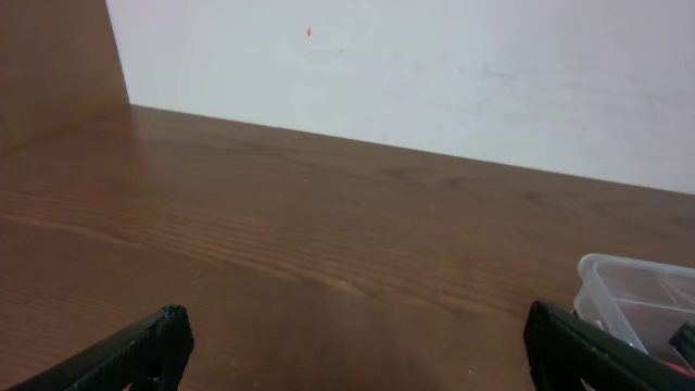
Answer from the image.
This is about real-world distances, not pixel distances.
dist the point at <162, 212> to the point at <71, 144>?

253 millimeters

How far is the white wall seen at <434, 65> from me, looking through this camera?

546 millimeters

